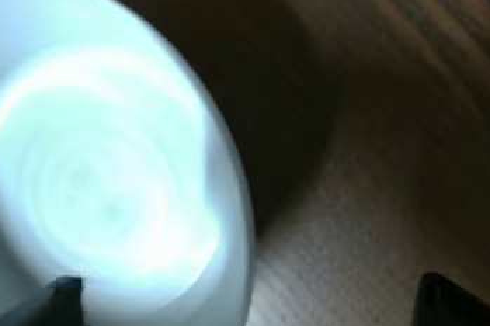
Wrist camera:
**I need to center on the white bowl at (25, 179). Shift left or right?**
Left.

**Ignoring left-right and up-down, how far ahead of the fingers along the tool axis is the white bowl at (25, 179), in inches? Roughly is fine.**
I'd say 2 in.

